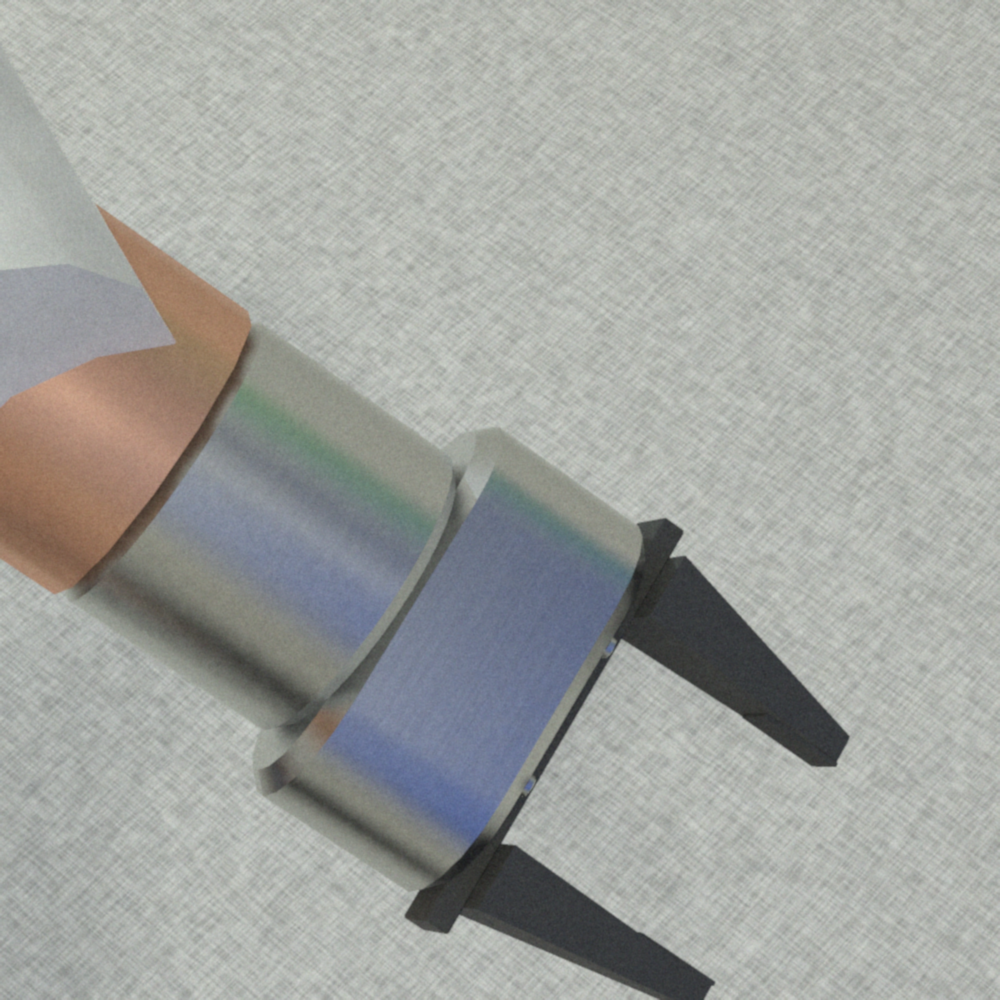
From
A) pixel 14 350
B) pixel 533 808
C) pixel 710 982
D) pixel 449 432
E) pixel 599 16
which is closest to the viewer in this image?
pixel 14 350

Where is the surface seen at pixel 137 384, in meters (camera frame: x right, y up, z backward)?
(-0.070, 0.022, -0.568)

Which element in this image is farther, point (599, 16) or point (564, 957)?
point (599, 16)

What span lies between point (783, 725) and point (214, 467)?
0.483 ft

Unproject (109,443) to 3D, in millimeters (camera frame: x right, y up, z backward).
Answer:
(-75, 11, -568)

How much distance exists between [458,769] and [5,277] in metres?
0.140

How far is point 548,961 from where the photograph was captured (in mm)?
1434

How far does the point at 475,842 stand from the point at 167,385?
11.4cm

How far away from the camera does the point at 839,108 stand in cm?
172.7

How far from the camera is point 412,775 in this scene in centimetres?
59.5

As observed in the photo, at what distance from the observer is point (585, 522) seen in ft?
2.018

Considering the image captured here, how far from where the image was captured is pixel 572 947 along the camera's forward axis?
0.615m

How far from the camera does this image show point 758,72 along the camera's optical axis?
5.716ft

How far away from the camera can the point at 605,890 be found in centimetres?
145.5

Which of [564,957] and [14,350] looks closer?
[14,350]

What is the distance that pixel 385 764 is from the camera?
0.593 m

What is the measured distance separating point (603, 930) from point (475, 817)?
42 mm

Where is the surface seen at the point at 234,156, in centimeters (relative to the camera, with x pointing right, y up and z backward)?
(-15.4, 20.0, -171.1)

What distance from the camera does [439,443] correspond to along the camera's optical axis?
1.601 meters

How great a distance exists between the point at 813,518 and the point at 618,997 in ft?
0.970

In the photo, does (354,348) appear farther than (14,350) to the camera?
Yes

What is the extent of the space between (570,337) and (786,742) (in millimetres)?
999

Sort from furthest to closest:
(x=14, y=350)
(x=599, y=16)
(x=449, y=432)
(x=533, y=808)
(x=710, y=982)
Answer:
(x=599, y=16), (x=449, y=432), (x=533, y=808), (x=710, y=982), (x=14, y=350)
